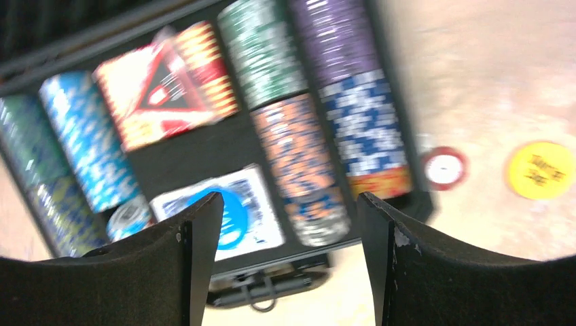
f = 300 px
Tell me the sideways distance I'd have to cover to line up with the yellow BIG BLIND disc.
[1] left: 22 centimeters
[2] right: 22 centimeters
2
